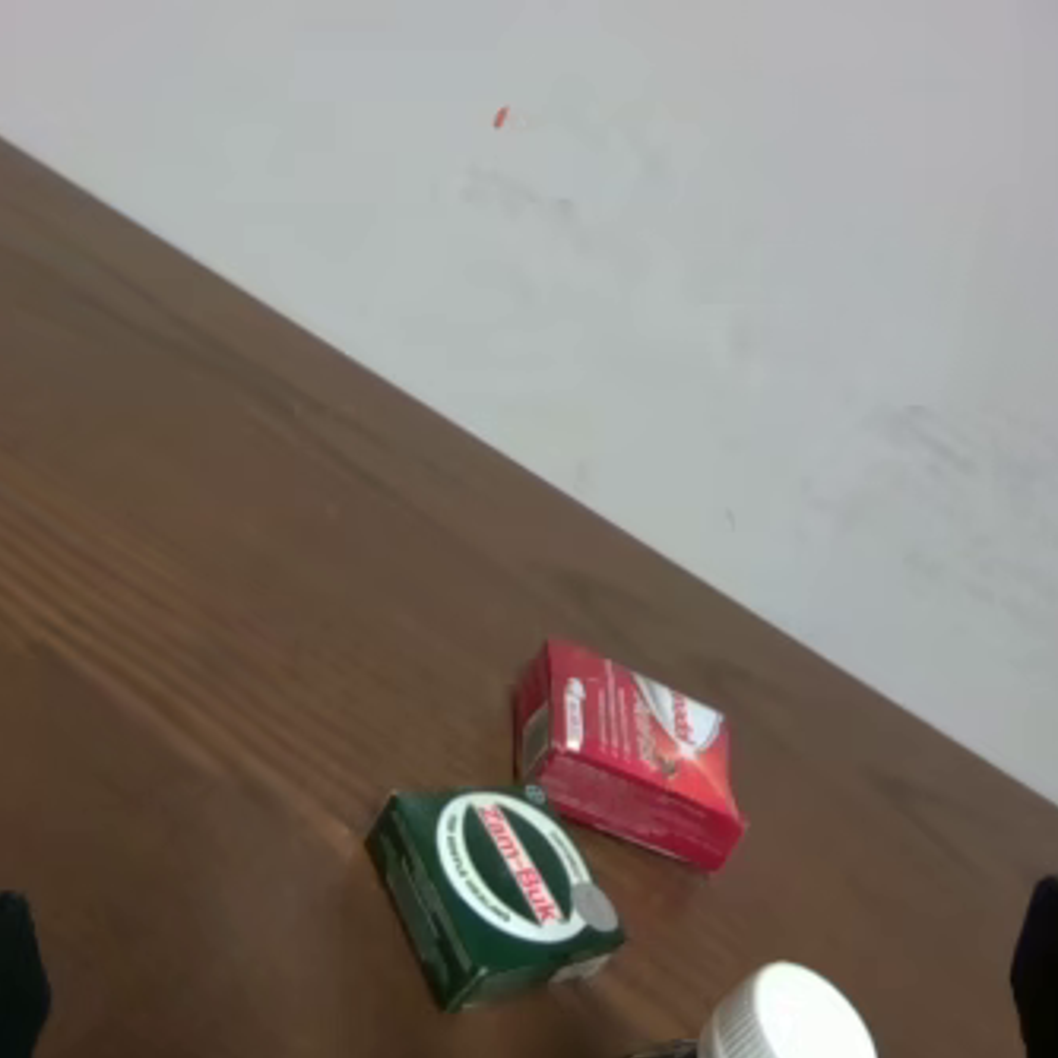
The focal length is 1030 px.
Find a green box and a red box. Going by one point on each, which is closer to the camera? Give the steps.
Green box: at (508, 913), depth ≈ 30.2 cm
Red box: at (619, 742), depth ≈ 38.4 cm
Depths: 30.2 < 38.4
Closer: green box
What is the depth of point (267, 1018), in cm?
26.9
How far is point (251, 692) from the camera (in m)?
0.365
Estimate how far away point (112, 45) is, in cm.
60.7
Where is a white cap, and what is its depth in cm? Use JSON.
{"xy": [790, 1056], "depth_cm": 19.2}
